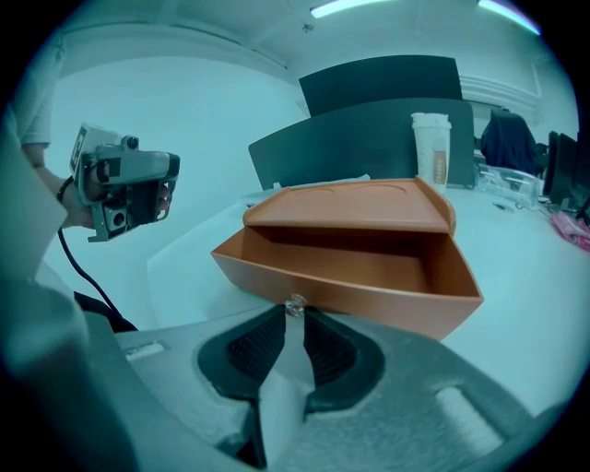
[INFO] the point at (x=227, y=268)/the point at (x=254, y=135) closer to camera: The point at (x=227, y=268).
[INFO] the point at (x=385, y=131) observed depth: 11.9 inches.
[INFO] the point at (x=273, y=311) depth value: 3.6 inches.
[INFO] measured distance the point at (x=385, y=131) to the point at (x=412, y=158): 4.4 inches.
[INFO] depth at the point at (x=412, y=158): 12.0 inches.
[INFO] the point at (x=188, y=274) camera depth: 10.0 inches.
